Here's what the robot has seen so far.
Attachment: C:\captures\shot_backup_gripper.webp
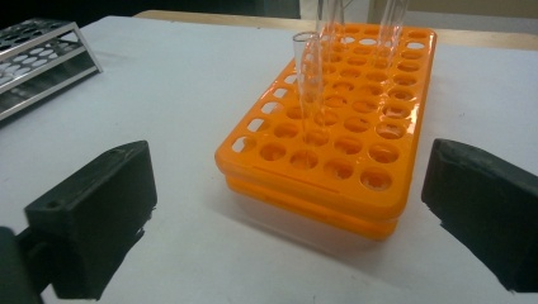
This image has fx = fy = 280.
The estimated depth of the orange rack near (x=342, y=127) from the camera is 19.4 centimetres.
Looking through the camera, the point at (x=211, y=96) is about 33.3 centimetres away.
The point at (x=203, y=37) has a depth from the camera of 47.2 centimetres.
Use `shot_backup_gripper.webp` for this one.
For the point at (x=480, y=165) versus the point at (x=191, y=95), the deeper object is the point at (x=191, y=95).
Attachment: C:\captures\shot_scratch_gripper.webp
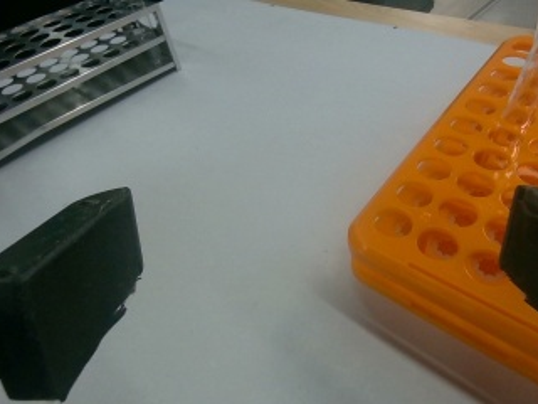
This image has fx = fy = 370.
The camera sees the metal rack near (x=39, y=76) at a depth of 36.6 centimetres.
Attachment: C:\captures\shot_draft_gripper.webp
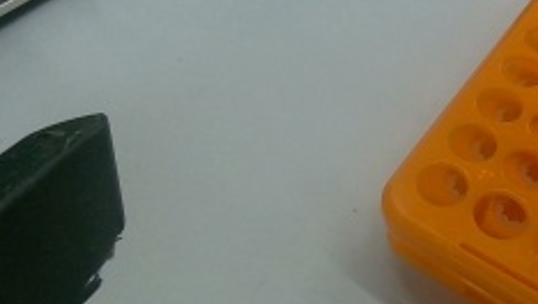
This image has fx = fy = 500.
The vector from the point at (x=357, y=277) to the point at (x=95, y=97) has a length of 19.5 centimetres.
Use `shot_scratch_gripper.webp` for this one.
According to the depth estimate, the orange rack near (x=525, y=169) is 18.2 centimetres from the camera.
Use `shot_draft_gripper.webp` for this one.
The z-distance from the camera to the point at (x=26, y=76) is 34.0 centimetres.
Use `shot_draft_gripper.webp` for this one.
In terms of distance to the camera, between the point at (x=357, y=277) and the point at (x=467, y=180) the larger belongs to the point at (x=357, y=277).
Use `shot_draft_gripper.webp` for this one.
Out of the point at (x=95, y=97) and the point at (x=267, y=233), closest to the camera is the point at (x=267, y=233).
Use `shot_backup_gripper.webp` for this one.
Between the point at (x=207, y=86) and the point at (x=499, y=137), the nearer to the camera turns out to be the point at (x=499, y=137).
